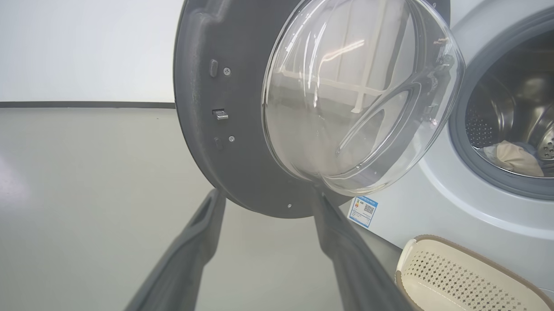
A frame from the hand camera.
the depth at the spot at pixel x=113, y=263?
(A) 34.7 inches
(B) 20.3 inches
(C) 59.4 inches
B
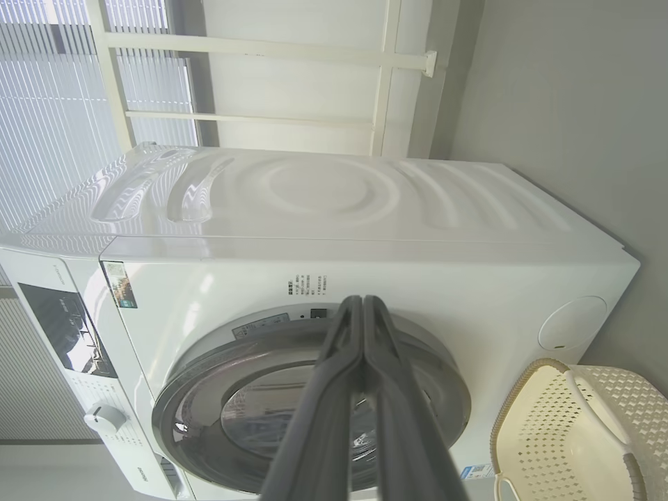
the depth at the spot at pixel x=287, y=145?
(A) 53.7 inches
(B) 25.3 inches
A
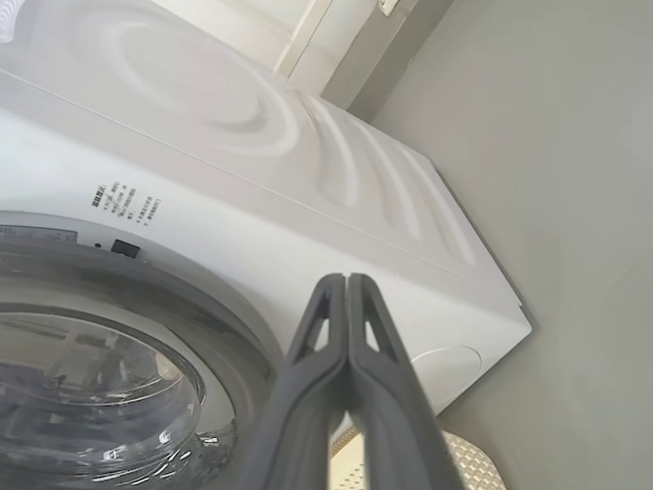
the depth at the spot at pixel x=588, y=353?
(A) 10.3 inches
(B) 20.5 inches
B
